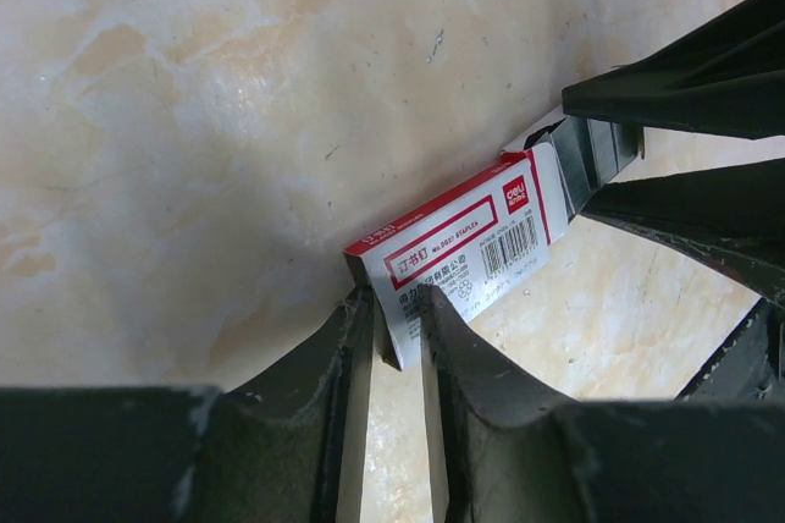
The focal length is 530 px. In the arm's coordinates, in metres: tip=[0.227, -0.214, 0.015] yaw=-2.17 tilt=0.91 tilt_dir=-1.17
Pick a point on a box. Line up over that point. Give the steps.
Box: at (466, 245)
Going straight down, the gripper lands at: (394, 298)
Error right in the picture ≈ 0.023 m
Error up in the picture ≈ 0.014 m
Picture right, in the arm's axes = (cos(yaw), sin(yaw)) = (cos(-2.17), sin(-2.17)) = (-0.564, -0.826)
Picture up, in the arm's axes = (-sin(yaw), cos(yaw)) = (0.826, -0.564)
Move = error right × picture right + error up × picture up = 0.023 × (-0.564, -0.826) + 0.014 × (0.826, -0.564) = (-0.001, -0.027) m
Target = tip + move = (0.227, -0.214) + (-0.001, -0.027) = (0.226, -0.241) m
Length of the move = √((-0.001)² + (-0.027)²) = 0.027 m
Lined up already (within 0.02 m)? 0.027 ≥ 0.02, so no
